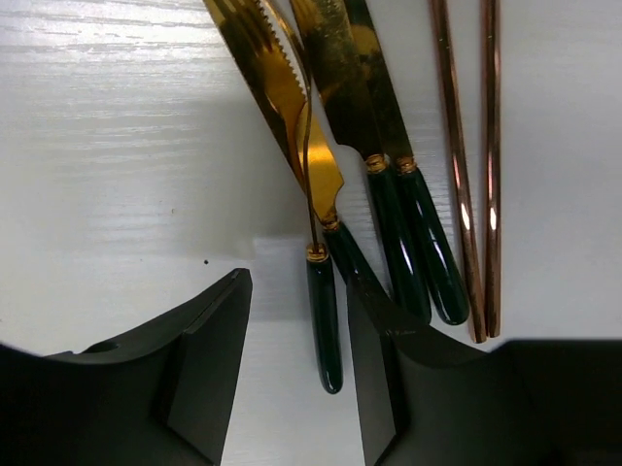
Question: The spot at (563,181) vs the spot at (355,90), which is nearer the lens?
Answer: the spot at (355,90)

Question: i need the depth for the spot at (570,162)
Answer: about 15.0cm

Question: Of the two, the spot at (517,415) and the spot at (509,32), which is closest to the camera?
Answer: the spot at (517,415)

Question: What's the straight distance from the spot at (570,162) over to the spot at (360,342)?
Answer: about 11.3cm

